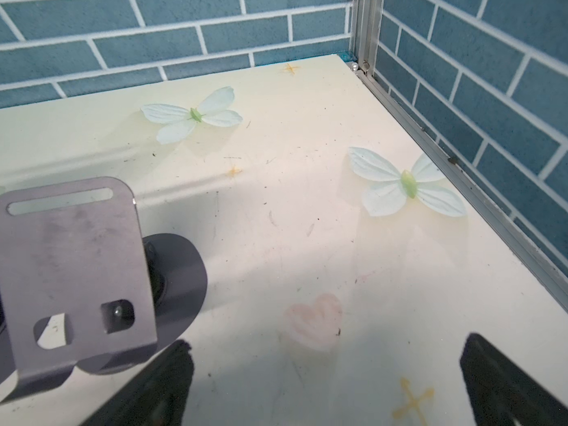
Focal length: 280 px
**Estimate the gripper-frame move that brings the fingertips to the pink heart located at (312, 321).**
Left by 0.2 inches, down by 2.3 inches and forward by 2.3 inches.

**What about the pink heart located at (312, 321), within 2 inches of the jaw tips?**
No.

